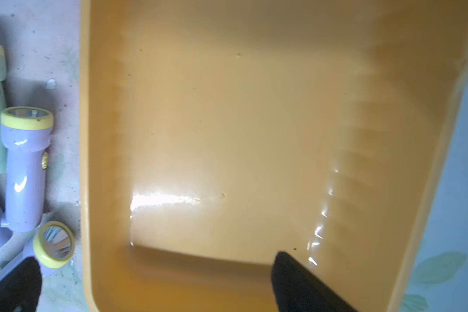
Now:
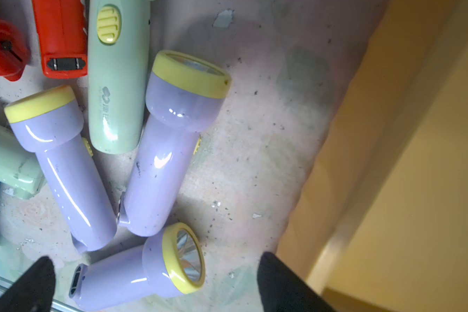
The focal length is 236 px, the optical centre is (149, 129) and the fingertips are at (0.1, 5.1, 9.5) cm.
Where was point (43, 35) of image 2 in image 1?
out of view
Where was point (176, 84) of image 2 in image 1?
[13, 126]
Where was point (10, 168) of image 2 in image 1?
out of view
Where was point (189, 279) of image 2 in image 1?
[54, 257]
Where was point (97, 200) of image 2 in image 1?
out of view
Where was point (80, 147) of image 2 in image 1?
out of view
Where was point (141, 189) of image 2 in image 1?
[12, 197]
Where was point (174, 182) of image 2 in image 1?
[34, 188]
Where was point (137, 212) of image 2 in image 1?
[12, 214]
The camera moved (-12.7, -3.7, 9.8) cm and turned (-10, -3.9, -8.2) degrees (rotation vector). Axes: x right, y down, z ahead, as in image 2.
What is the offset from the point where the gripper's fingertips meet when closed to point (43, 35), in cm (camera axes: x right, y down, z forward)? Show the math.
Match in image 1: out of view, so can't triangulate
Estimated depth ~ 14.1 cm
Right of the camera ~ -6.4 cm
Down from the camera ~ -5.2 cm
Offset = (right, down, depth) - fingertips = (-6.4, -5.2, 14.1) - (0.1, 5.1, 9.5) = (-6.5, -10.3, 4.6) cm
Would the fingertips close on that exact spot? no
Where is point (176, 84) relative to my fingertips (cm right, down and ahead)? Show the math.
Match in image 1: (13, 126)
Lens distortion: small
Corrected for the turn = (13, 126) rotated by (10, 3.9, 8.2) degrees = (35, 67)
Disparity in x = 35 - 176 = -141 px
Pixels from centre = 35 - 149 = -114 px
Depth = (focal length * move right - pixels from centre * move ahead) / disparity = (236 * (-12.7) - (-114) * 9.8) / (-141) = (-2997.2 - (-1117.2)) / (-141) = -1880 / (-141) = 13.3 cm
Right of the camera ~ 1.5 cm
Down from the camera ~ -2.3 cm
Offset = (right, down, depth) - fingertips = (1.5, -2.3, 13.3) - (0.1, 5.1, 9.5) = (1.4, -7.4, 3.8) cm
Would the fingertips close on that exact spot? no
